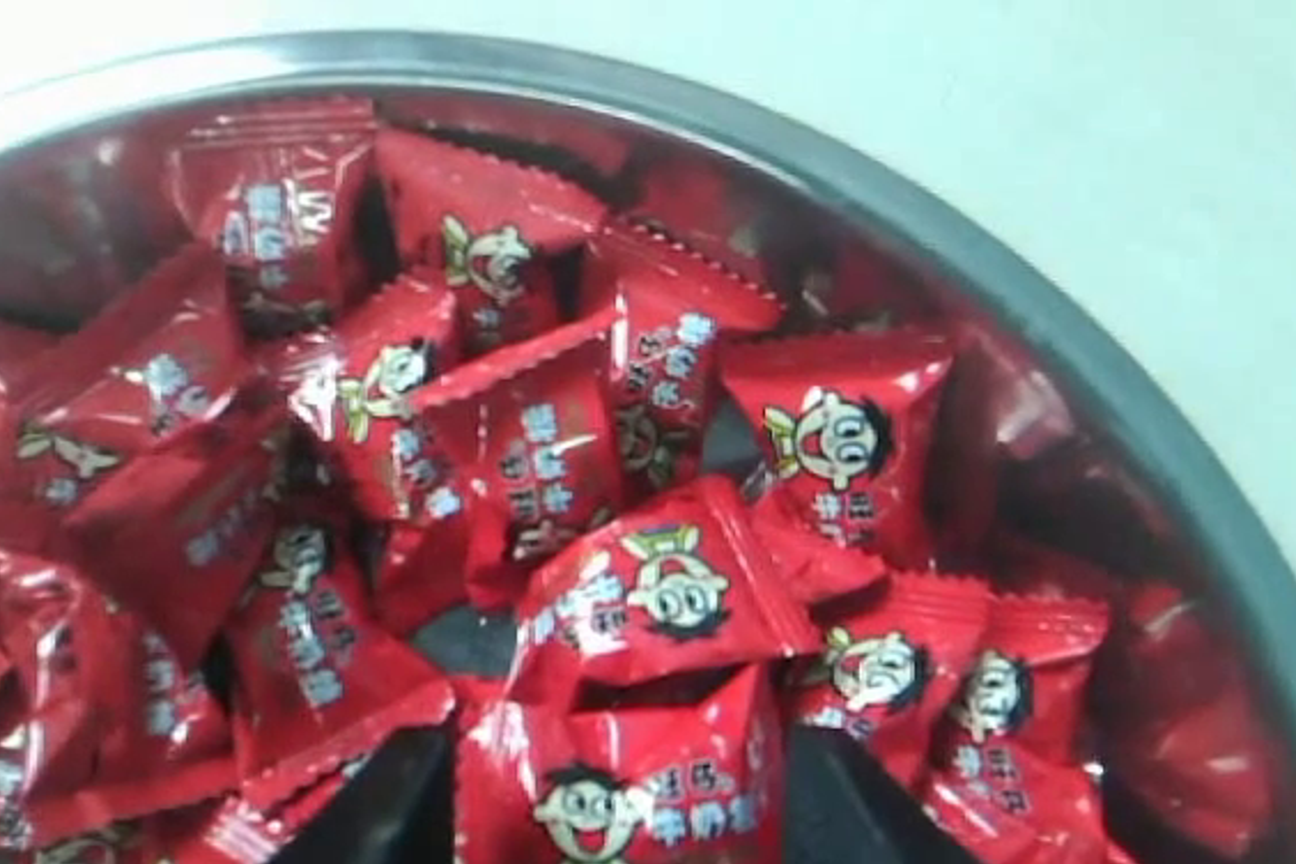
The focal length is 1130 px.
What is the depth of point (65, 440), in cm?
14.9
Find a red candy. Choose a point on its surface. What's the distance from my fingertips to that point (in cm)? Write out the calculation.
Where the fingertips would meet: pixel (620, 804), depth ≈ 12.0 cm
Red candy: pixel (842, 403), depth ≈ 15.1 cm
Ahead = object depth - fingertip depth = 15.1 - 12.0 = 3.1 cm
Right of the fingertips ≈ 2.9 cm
Down from the fingertips ≈ -4.5 cm
Total distance = √(ahead² + right² + down²) = √(3.1² + 2.9² + (-4.5)²) = 6.2 cm
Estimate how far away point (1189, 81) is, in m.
0.195
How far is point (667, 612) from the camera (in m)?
0.140
